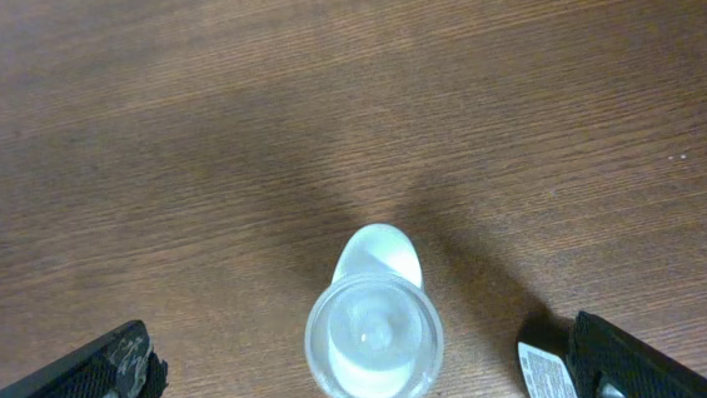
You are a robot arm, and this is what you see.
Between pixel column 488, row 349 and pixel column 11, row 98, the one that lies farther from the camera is pixel column 11, row 98.
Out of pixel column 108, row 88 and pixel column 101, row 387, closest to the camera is pixel column 101, row 387.
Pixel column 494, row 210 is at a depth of 9.2 inches.
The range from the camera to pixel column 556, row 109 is 9.6 inches.
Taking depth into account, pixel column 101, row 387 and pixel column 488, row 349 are 7.6 inches apart.
